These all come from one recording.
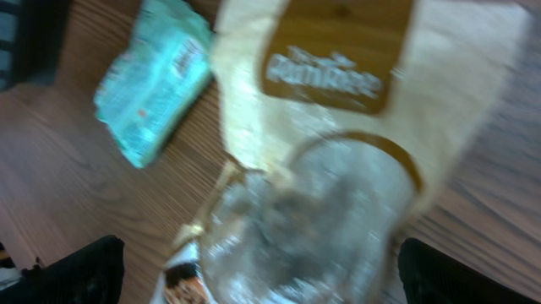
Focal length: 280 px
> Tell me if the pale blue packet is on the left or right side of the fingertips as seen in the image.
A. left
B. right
A
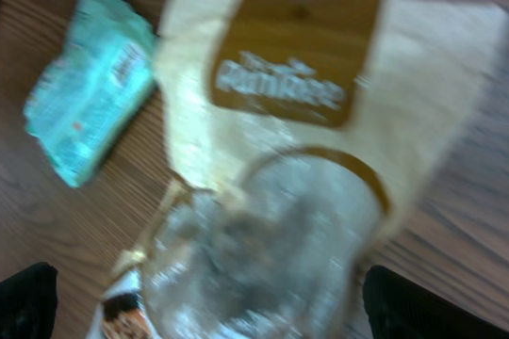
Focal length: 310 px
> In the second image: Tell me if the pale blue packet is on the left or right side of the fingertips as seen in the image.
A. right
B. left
B
